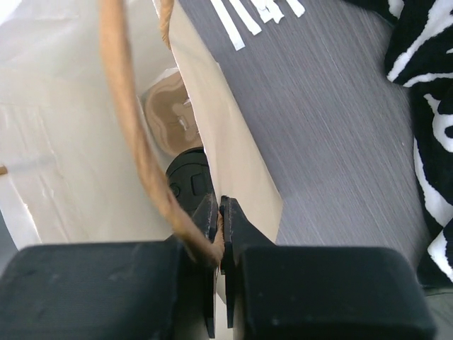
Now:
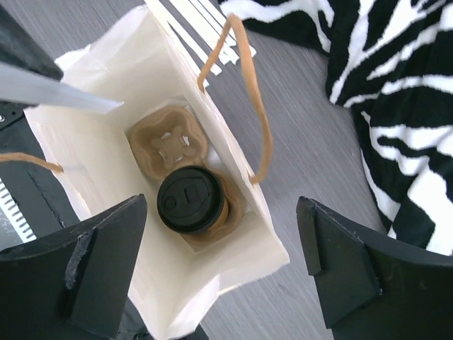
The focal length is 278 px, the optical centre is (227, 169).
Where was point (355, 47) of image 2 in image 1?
[440, 10]
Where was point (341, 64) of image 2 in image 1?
[414, 32]
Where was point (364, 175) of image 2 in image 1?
[413, 169]
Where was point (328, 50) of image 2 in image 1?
[397, 13]
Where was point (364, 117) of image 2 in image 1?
[427, 101]
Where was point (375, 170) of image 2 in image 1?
[430, 165]
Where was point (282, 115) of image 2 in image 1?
[327, 90]
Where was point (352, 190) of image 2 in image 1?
[396, 184]
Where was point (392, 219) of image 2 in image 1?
[442, 224]
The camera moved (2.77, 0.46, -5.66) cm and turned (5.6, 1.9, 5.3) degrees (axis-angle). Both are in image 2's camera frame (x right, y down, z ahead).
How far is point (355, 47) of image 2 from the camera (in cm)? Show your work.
Same point in image 1: (440, 10)
Lens distortion: small
Without the rotation = (440, 10) rotated by (-5.6, -1.9, -5.3) degrees = (402, 30)
Parallax in x = 402 - 355 = 47 px
Pixels from centre = 402 - 227 = 175 px
Depth = (focal length * move right - pixels from centre * move ahead) / parallax = (278 * 2.77 - 175 * (-5.66)) / 47 = (770.06 - (-990.5)) / 47 = 1760.56 / 47 = 37.5 cm
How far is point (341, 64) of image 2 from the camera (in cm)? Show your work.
Same point in image 1: (414, 32)
Lens distortion: small
Without the rotation = (414, 32) rotated by (-5.6, -1.9, -5.3) degrees = (382, 52)
Parallax in x = 382 - 341 = 41 px
Pixels from centre = 382 - 227 = 155 px
Depth = (focal length * move right - pixels from centre * move ahead) / parallax = (278 * 2.77 - 155 * (-5.66)) / 41 = (770.06 - (-877.3)) / 41 = 1647.36 / 41 = 40.2 cm
